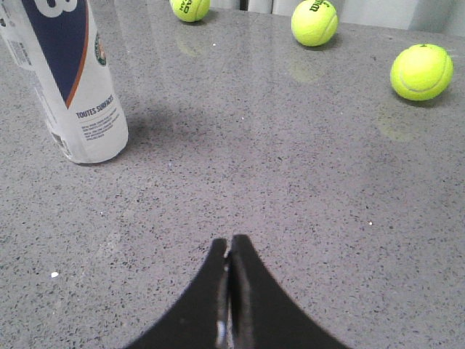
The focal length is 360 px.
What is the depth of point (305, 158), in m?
0.382
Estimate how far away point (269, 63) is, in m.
0.522
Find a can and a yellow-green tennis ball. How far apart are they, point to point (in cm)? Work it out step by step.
Can: pixel (54, 41), depth ≈ 27.7 cm
Yellow-green tennis ball: pixel (422, 70), depth ≈ 40.9 cm
Gap in the image plane ≈ 35.3 cm
Depth gap = 40.9 - 27.7 = 13.2 cm
Straight-line distance = sqrt(gap in the image plane^2 + depth gap^2) = sqrt(35.3^2 + 13.2^2) = 37.7 cm
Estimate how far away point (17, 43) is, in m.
0.275
